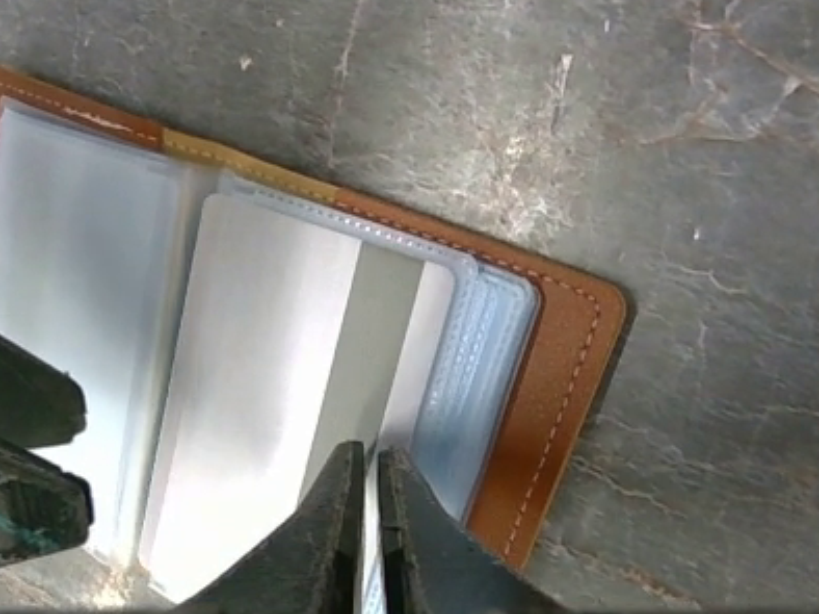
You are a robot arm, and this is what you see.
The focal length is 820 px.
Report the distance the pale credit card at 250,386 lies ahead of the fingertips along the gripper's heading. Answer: Roughly 2.2 cm ahead of the tips.
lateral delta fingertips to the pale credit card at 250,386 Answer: Just about 2.4 cm to the left.
